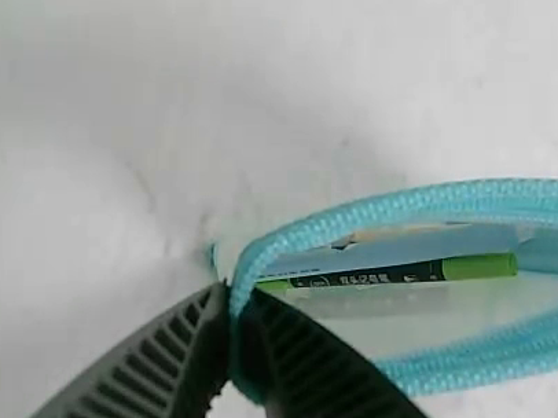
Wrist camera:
Q1. ok so pixel (59, 341) and pixel (260, 387), which one is further away from the camera in this shot
A1. pixel (59, 341)

Q2. I'm wondering how far pixel (260, 387) is from pixel (68, 128). Measure in cm. No need to be exact.
A2. 20

Q3. What depth would a depth sensor at the camera report for pixel (183, 40), in cm? No need to be exact.
A3. 29

Q4. Report the depth value at pixel (68, 128). Measure in cm. No need to be exact.
A4. 28

Q5. Looking at this photo, what's the depth of pixel (253, 208), in cm? No need to be exact.
A5. 28

Q6. What depth does the camera see pixel (237, 209) at, in cm? No need to be exact.
A6. 28

Q7. Looking at this photo, what's the depth of pixel (30, 161), in cm? No need to be exact.
A7. 28

